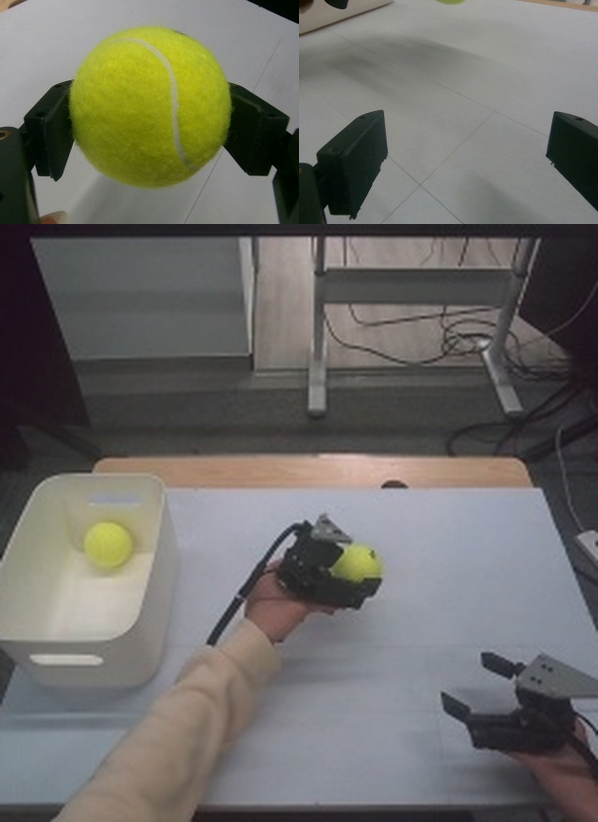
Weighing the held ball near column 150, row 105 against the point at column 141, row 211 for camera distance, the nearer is the held ball near column 150, row 105.
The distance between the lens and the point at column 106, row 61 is 0.08m.
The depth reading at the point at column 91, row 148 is 0.08m.
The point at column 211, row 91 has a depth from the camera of 0.08m.
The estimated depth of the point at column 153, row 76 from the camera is 0.07m.
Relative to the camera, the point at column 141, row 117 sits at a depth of 0.07m.
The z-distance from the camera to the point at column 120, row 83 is 0.07m.
